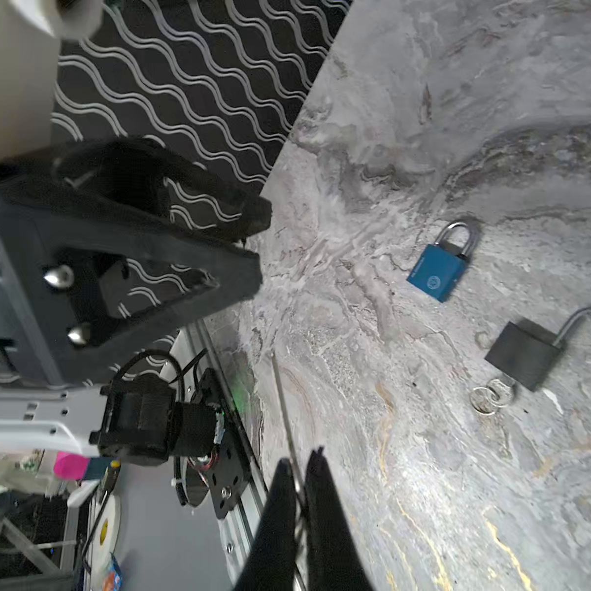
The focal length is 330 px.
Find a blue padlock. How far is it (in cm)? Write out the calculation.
Pixel: (444, 259)
Edge pixels: (428, 244), (465, 266)
Apparent size = √((465 − 428)² + (266 − 244)²) = 43 px
Physical size ≈ 3.3 cm
Depth = focal length × physical size / apparent size = 330 × 3.3 / 43 = 25.3 cm
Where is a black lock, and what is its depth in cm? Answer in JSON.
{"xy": [520, 353], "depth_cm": 20.1}
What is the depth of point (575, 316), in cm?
19.0
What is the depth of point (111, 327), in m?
0.125
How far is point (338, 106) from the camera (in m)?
0.482
